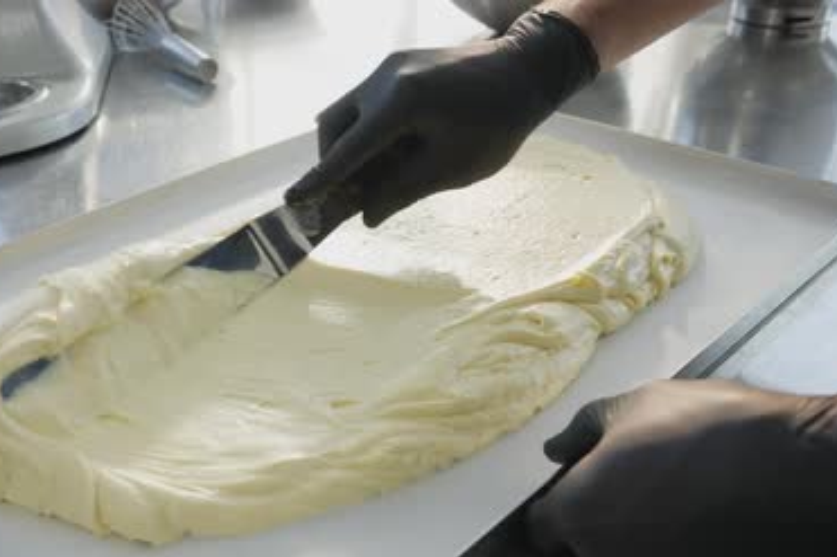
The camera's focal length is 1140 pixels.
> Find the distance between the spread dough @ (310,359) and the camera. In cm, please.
59.4
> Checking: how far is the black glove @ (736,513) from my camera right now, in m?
0.443
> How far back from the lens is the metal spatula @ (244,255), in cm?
62.9
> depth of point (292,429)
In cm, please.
55.1
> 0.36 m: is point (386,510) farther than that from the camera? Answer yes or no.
yes
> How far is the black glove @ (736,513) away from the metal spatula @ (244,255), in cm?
30.2
